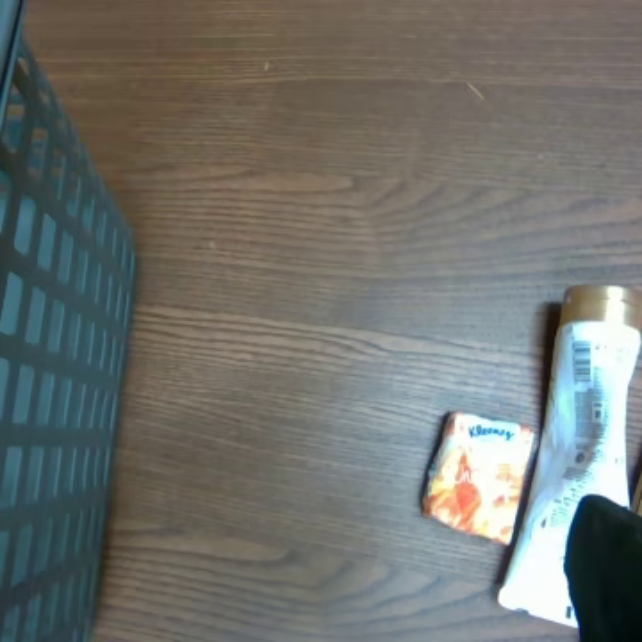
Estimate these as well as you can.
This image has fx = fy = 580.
The gold cap lies ahead of the gripper tips, along the gripper axis, by 26 cm.
The left-right offset of the gold cap with respect to the end effector is 23 cm right.
